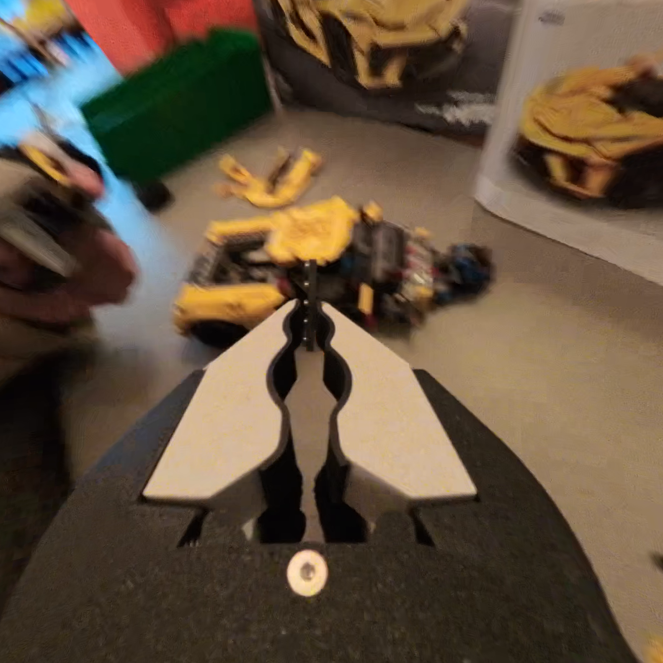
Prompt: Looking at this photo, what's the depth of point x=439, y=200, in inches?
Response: Estimated at 13.6 inches.

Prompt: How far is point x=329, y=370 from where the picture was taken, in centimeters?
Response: Point x=329, y=370 sits about 10.5 centimeters away.

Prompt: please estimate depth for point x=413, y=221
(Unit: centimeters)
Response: Around 33.8 centimeters.

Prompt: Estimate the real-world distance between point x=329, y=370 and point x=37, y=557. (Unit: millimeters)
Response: Roughly 76 millimeters in a straight line.

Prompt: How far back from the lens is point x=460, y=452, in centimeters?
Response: It's 7.3 centimeters away.

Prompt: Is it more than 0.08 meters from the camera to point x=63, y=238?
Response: Yes

